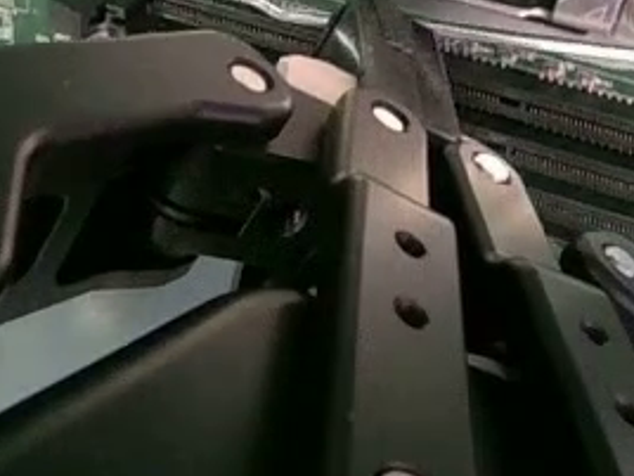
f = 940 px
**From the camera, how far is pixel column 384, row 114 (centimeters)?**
approximately 12cm

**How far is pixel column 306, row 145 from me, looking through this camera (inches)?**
approximately 5in

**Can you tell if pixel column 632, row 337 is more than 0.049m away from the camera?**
yep

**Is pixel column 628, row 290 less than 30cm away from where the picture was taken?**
yep

